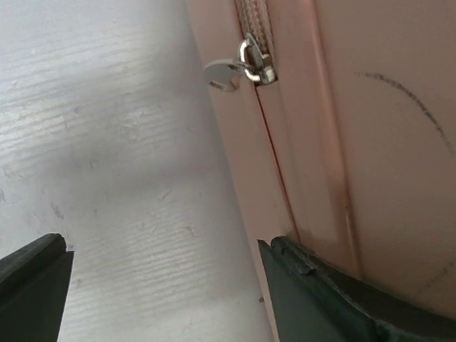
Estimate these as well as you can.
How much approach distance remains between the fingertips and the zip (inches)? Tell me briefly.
About 1.4 inches.
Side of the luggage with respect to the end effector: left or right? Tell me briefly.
Right, I think.
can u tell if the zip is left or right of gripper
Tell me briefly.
My answer: right.
